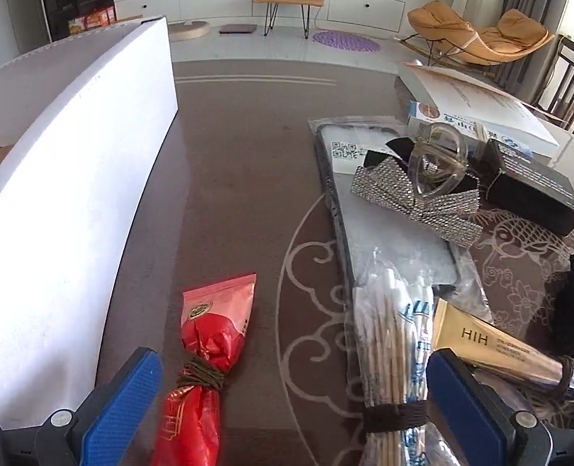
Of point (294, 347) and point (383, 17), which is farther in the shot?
point (383, 17)

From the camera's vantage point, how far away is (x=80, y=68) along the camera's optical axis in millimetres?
212

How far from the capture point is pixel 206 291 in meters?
0.145

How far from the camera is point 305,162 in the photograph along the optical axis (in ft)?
0.787

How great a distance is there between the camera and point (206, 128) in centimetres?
26.6

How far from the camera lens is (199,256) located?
181 mm

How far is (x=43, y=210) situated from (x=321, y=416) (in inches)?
5.89

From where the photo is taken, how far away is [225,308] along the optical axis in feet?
0.441

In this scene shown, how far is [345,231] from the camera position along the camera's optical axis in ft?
0.603

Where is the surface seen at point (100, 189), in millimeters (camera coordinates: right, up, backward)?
(-100, 25, -148)

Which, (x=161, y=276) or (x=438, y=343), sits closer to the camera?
(x=438, y=343)

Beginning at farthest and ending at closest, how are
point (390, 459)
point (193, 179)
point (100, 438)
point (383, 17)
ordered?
1. point (383, 17)
2. point (193, 179)
3. point (390, 459)
4. point (100, 438)

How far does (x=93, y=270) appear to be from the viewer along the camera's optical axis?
5.54 inches

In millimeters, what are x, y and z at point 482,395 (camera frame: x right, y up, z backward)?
(57, -45, -70)

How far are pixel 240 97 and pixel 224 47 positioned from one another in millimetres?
1963

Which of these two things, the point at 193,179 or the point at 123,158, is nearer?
the point at 123,158

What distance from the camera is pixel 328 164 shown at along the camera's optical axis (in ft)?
0.733

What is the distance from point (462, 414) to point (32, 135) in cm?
18.0

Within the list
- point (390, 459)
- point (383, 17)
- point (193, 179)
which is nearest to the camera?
point (390, 459)

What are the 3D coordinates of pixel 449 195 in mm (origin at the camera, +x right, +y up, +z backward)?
(95, 24, -169)

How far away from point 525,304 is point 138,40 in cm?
32.0

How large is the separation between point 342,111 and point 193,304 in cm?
24.3

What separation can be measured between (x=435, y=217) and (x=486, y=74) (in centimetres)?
265.3
